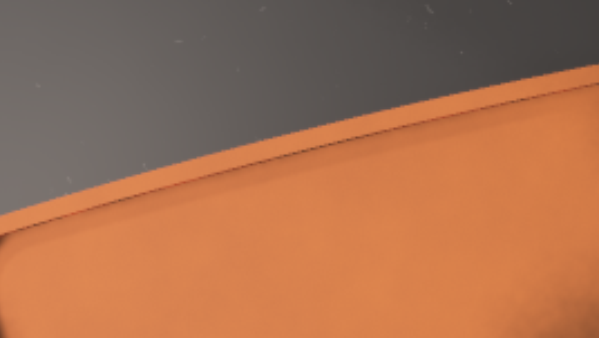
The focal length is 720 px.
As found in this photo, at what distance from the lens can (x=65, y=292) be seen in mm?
274

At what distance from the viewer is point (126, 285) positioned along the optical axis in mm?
273

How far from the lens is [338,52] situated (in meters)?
0.274

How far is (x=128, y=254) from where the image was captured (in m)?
0.274

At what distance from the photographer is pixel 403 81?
10.76 inches

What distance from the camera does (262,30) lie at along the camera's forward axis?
276 millimetres

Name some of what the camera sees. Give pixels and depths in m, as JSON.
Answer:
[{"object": "tray", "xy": [327, 271], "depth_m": 0.270}]
